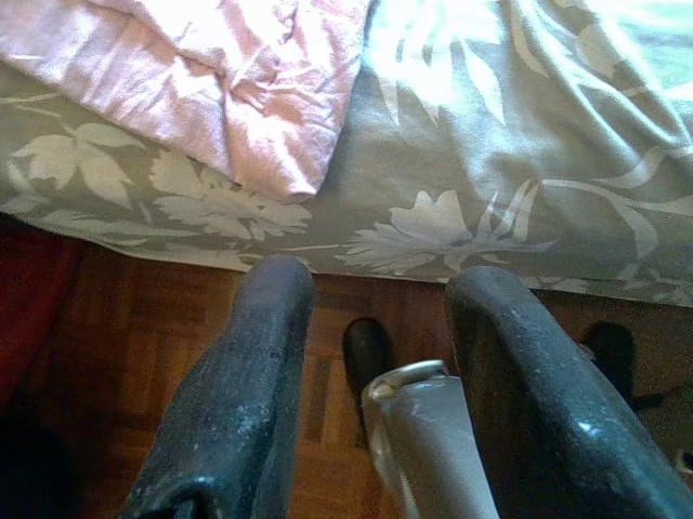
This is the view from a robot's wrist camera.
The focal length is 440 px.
**Question:** In this picture, how far from the camera is pixel (402, 37)? [mm] Format: JSON
**Answer:** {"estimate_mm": 235}

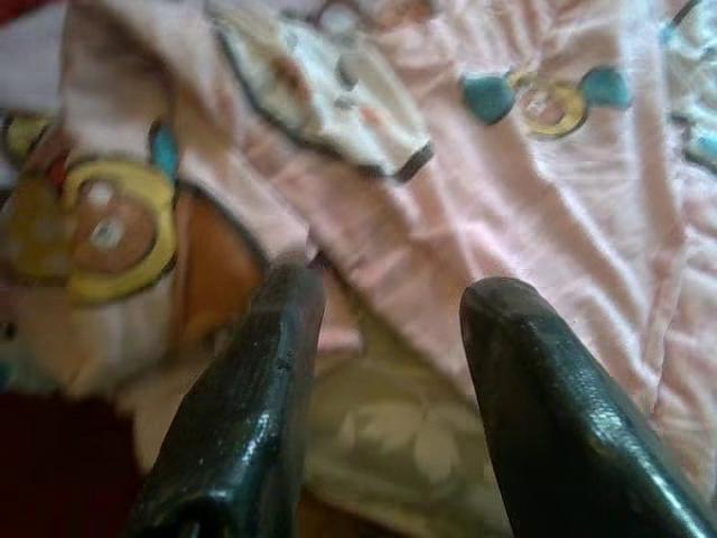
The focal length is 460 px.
**Question:** In this picture, how far from the camera is pixel (272, 174)? [mm] Format: JSON
**Answer:** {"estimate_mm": 263}

